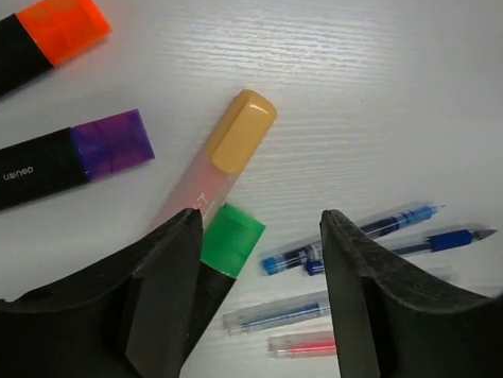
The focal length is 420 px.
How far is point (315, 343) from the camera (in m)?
0.243
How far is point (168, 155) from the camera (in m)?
0.214
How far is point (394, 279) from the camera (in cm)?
8.2
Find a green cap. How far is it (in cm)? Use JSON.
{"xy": [232, 235], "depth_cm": 21.1}
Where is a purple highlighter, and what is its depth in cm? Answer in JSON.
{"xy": [27, 171], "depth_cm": 18.1}
